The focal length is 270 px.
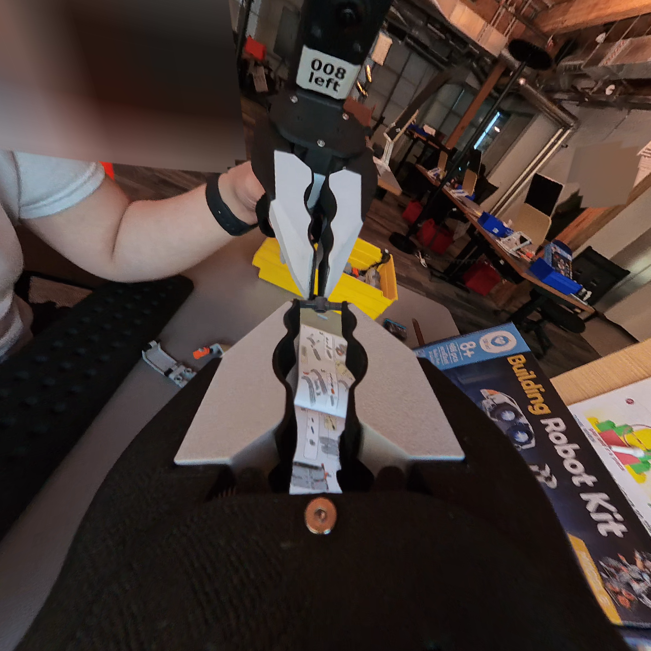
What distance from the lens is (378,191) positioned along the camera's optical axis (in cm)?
162.3

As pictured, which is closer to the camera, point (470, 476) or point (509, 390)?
point (470, 476)

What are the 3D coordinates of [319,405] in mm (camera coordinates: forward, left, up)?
(407, 9, -120)

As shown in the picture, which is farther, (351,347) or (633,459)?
(633,459)

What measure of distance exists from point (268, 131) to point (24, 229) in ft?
2.015

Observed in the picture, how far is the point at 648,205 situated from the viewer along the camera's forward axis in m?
4.462

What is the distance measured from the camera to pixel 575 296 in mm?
2104

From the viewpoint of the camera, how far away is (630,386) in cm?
31.6

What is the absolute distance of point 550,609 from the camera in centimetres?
4.0

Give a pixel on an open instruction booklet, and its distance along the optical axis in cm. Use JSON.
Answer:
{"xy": [322, 383], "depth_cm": 42.7}

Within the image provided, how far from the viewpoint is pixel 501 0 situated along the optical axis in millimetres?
4484

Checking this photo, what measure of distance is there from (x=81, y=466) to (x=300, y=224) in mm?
301

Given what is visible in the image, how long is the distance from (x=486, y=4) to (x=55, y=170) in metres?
7.590

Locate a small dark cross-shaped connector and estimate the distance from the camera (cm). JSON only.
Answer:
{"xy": [320, 304], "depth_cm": 16.4}

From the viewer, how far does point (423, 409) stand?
7.5 centimetres

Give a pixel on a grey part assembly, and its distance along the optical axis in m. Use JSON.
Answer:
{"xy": [169, 364], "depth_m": 0.358}

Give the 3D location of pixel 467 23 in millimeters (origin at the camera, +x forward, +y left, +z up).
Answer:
(4720, -2452, 5223)

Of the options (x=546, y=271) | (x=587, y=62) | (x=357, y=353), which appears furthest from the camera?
(x=587, y=62)

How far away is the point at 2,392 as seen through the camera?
253mm

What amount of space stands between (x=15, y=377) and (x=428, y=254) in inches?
154.11
